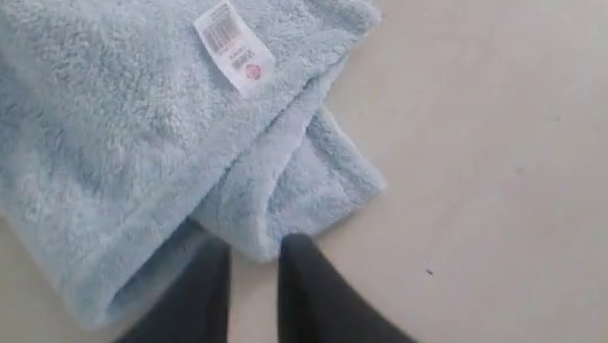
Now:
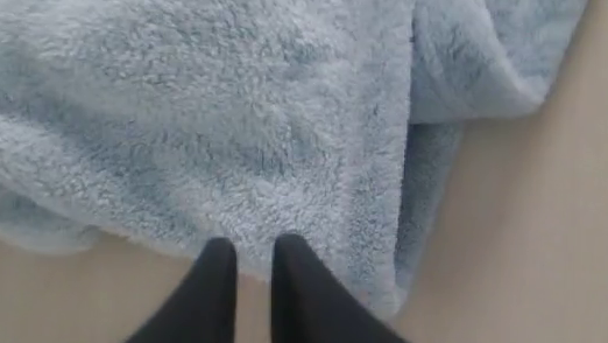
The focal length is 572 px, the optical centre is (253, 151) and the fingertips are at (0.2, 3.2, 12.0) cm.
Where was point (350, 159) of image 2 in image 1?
[138, 213]
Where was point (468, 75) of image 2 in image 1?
[238, 212]
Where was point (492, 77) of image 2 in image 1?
[248, 223]
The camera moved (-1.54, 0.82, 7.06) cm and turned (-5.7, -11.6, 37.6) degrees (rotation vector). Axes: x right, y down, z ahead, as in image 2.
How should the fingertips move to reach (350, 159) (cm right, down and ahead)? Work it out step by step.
Match in image 1: (138, 213)
Lens distortion: small
With the camera's turn undone = (138, 213) rotated by (5.7, 11.6, -37.6) degrees = (290, 179)
Disparity in x = 290 − 350 = -60 px
Pixels from centre = 290 − 253 = 37 px
Depth = (focal length × move right − pixels from centre × move ahead) / disparity = (572 × (-1.54) − 37 × 7.06) / (-60) = (-880.88 − 261.22) / (-60) = -1142.1 / (-60) = 19.0 cm
Right of the camera = (x − centre x) × depth / focal length = (350 − 253) × 19.0 / 572 = 3.2 cm
Down from the camera = (y − centre y) × depth / focal length = (159 − 151) × 19.0 / 572 = 0.3 cm
From the fingertips = (right, down, depth) − fingertips = (3.2, 0.3, 19.0) − (0.2, 3.2, 12.0) = (3.0, -2.9, 7.0) cm
Would the fingertips close on that exact spot? no
